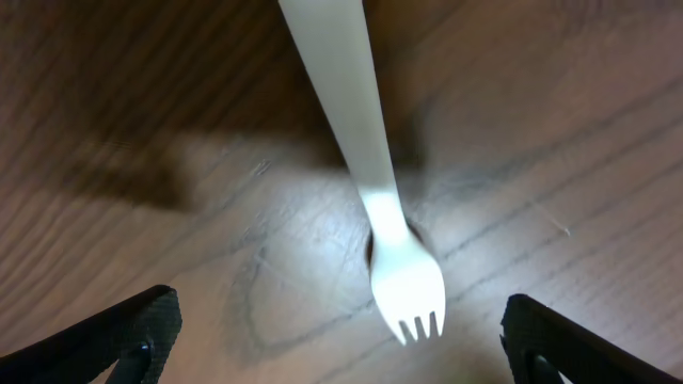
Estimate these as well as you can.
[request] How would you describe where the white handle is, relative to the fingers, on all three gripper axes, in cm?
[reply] left: 0.4, up: 7.4, forward: 3.9
